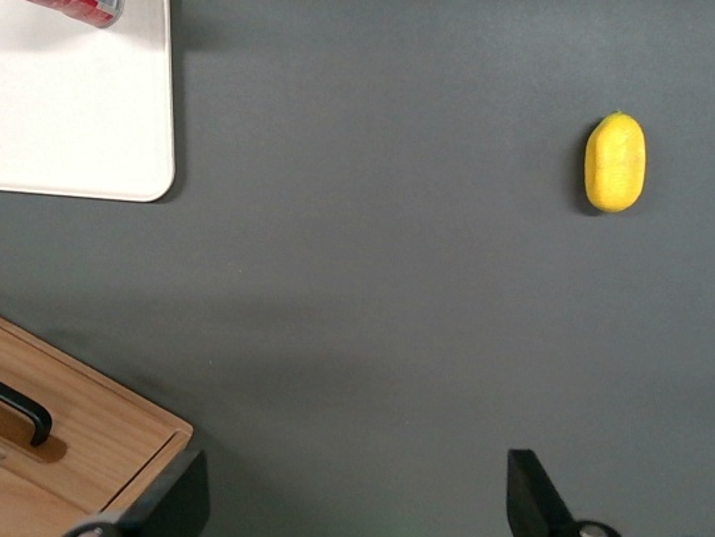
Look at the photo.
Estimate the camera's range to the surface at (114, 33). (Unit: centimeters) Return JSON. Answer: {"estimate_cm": 49.9}
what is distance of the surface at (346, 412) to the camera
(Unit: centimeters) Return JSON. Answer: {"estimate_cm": 56.2}
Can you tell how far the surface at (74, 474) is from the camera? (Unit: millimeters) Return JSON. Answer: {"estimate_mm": 451}
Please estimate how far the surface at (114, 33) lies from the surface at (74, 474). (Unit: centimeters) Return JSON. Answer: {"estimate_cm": 40.8}
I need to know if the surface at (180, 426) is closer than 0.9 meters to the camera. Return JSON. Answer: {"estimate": true}
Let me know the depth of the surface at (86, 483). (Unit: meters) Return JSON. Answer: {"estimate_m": 0.449}
